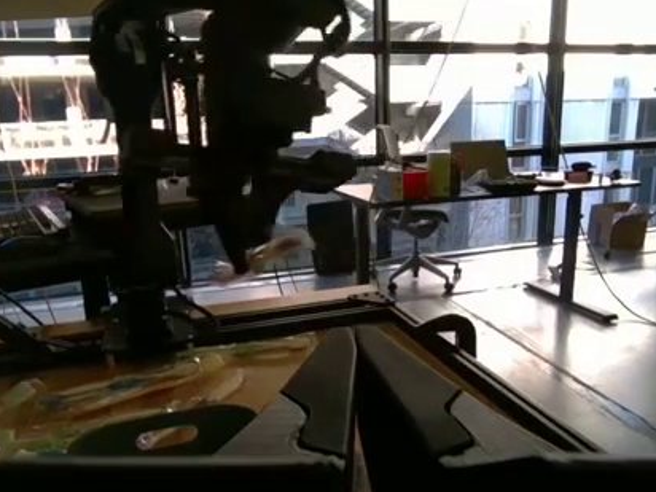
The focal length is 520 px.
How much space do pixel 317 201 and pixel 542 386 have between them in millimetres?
1874

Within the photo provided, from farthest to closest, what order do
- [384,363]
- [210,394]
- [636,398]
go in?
[636,398]
[210,394]
[384,363]

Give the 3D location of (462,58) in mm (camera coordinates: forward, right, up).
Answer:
(3885, 995, 1393)

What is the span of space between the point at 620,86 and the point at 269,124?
4830 millimetres

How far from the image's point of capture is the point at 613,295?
330.6cm

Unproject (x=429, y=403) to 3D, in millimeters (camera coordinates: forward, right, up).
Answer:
(71, 14, -22)

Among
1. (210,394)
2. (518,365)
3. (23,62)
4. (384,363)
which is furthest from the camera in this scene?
(23,62)

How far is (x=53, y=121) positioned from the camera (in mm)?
3182

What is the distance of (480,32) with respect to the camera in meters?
3.89

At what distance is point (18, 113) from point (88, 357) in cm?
305.2

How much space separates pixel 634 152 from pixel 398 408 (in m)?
5.25

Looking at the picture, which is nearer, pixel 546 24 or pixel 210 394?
pixel 210 394

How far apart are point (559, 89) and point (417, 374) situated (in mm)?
4666

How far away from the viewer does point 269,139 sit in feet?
1.28

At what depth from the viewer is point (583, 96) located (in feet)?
13.99

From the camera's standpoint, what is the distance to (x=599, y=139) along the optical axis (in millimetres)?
4399

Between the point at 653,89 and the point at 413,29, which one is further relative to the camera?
the point at 653,89

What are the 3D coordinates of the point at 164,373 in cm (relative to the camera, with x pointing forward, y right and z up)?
(63.9, -20.5, -16.0)

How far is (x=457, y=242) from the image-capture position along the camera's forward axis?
4069 mm

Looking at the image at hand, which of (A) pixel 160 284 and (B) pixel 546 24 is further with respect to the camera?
(B) pixel 546 24

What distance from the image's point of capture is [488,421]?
0.07 metres

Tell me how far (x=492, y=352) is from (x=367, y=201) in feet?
3.30

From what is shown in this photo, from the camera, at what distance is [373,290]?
93.1 cm
